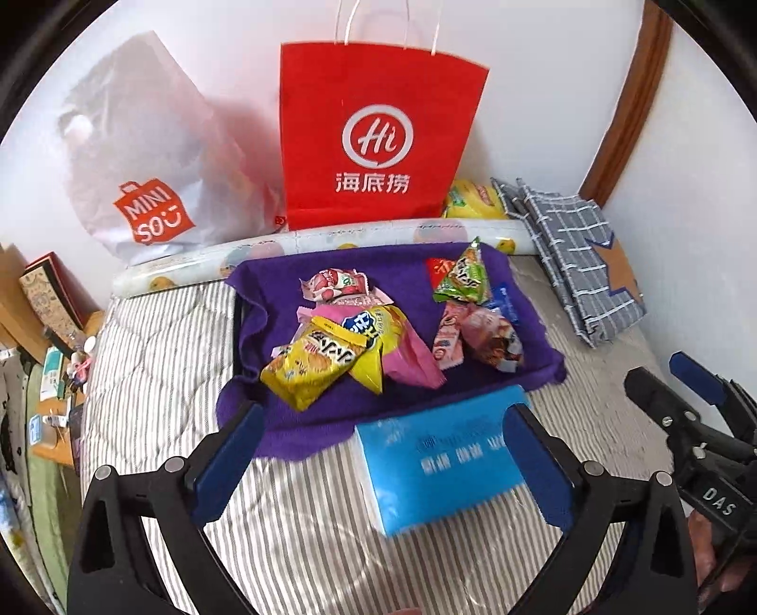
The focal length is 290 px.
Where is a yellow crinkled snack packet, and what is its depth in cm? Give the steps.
Pixel: (308, 366)
Opposite edges: (295, 340), (335, 379)
Size in pixels = √((335 - 295)² + (379 - 340)²) = 56 px
Physical size ≈ 4.5 cm
Depth = focal length × physical size / size in pixels = 290 × 4.5 / 56 = 23.3 cm
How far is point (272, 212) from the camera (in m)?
0.388
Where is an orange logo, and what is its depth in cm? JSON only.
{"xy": [154, 210], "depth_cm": 24.0}
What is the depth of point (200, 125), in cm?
20.4
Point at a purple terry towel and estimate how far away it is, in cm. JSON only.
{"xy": [266, 285], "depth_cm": 32.3}
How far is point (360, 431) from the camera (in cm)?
20.2
